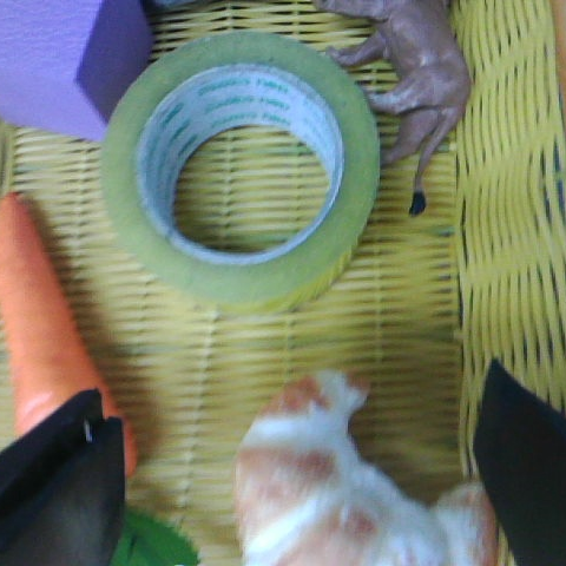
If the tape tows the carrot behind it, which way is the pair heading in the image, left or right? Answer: Right
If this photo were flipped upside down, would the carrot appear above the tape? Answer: Yes
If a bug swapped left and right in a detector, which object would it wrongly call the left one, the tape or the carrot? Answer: The tape
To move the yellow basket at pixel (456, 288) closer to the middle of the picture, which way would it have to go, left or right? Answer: Left
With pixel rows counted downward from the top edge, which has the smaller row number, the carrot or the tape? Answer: The tape
